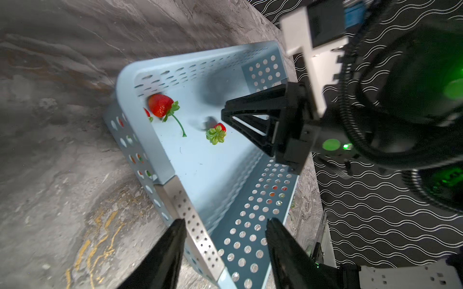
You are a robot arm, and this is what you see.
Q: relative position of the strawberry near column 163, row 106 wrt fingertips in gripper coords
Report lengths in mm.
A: 71 millimeters left, 36 millimeters up and 110 millimeters forward.
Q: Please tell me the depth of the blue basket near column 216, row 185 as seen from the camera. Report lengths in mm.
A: Approximately 242 millimeters.
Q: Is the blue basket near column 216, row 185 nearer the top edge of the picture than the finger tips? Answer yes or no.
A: Yes.
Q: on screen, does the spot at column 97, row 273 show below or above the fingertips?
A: Below.
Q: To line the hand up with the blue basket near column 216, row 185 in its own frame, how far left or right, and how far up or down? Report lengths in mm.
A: 18 millimeters left and 80 millimeters down.
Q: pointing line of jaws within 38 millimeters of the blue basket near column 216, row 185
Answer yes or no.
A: no
